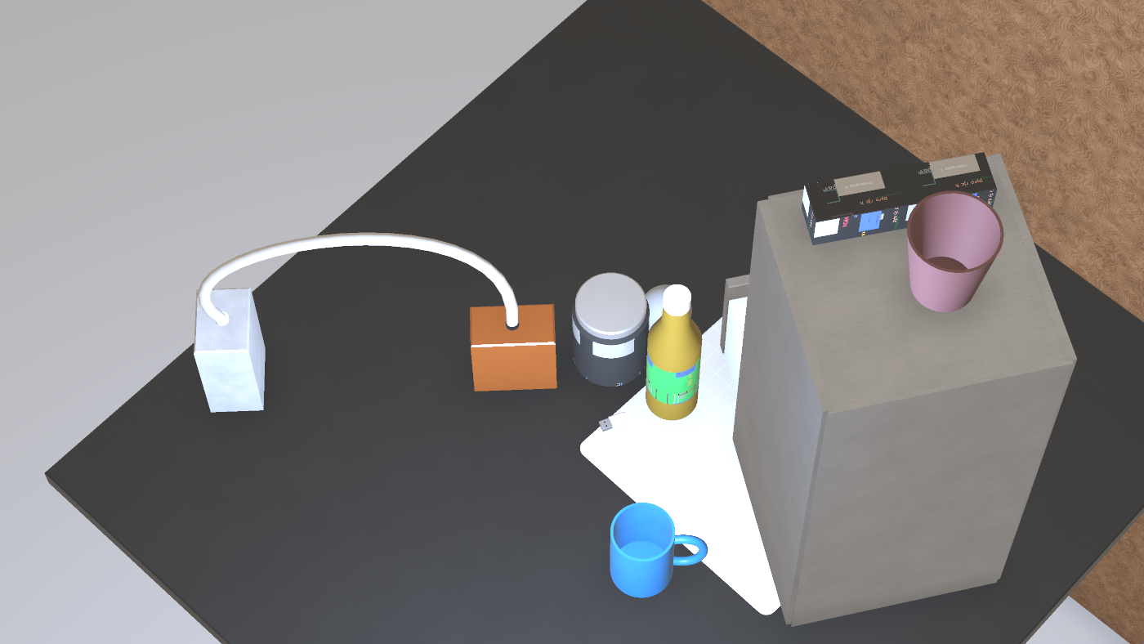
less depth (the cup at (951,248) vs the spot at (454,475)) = The cup at (951,248)
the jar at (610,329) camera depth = 2.7m
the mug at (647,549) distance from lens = 2.7m
